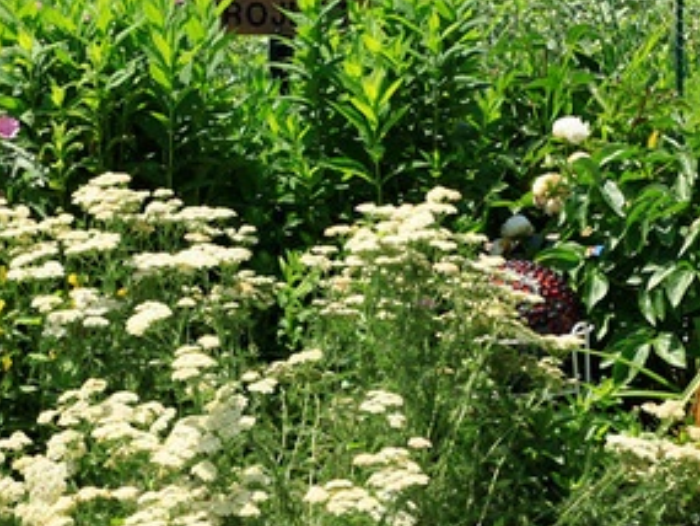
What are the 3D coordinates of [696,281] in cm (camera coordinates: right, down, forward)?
(84, 4, 502)

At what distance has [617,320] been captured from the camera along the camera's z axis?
518 centimetres

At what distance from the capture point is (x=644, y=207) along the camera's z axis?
500cm

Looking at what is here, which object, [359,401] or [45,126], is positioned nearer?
[359,401]

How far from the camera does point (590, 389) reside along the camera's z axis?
4733 mm

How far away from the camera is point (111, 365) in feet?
14.1

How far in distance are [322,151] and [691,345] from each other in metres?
1.07

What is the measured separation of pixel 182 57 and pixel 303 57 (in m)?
0.36

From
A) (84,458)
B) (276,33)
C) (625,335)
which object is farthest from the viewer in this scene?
(276,33)

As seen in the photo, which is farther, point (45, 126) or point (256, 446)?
point (45, 126)

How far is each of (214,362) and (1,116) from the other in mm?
1403

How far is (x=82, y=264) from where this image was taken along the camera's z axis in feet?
15.4

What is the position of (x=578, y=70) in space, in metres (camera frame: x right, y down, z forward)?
(0.62, -0.52, 5.60)

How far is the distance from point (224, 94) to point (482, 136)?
27.0 inches

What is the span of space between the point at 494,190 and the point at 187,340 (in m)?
1.08

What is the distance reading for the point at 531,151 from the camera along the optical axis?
544cm

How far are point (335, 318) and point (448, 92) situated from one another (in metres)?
1.16

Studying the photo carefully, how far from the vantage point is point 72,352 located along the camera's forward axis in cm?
429

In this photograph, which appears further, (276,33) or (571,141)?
(276,33)

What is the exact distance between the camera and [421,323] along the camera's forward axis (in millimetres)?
4297

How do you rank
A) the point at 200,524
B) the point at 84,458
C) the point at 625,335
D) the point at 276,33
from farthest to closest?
1. the point at 276,33
2. the point at 625,335
3. the point at 84,458
4. the point at 200,524

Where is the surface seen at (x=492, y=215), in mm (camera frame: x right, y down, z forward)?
(382, -129, 5548)

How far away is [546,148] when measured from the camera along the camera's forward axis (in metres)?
5.38
